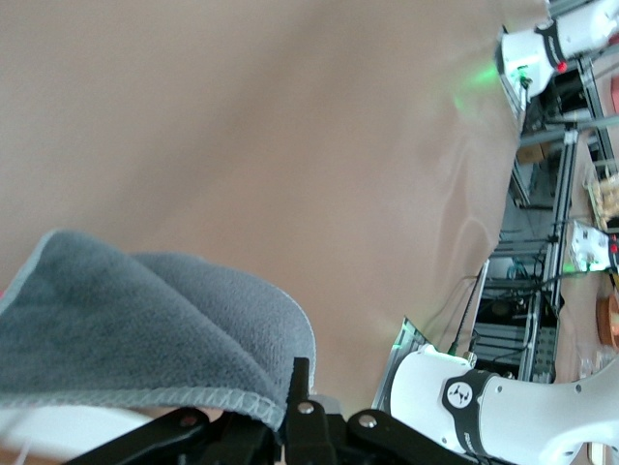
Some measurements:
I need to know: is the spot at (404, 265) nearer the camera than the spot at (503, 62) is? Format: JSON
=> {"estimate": true}
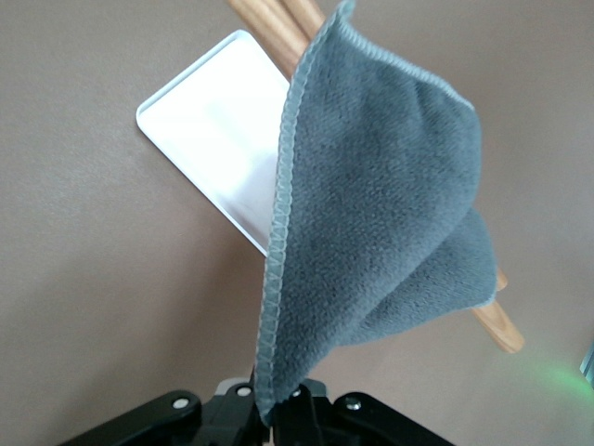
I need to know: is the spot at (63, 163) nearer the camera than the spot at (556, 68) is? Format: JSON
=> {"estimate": true}
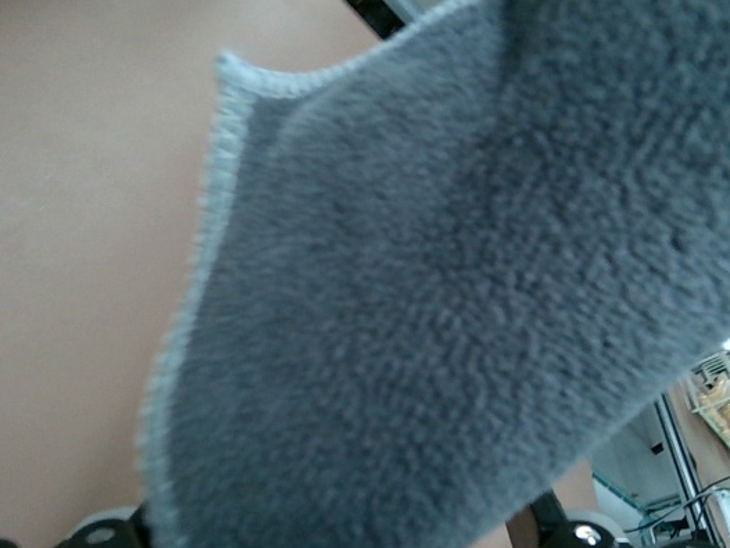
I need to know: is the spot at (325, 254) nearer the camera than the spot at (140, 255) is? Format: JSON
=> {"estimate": true}
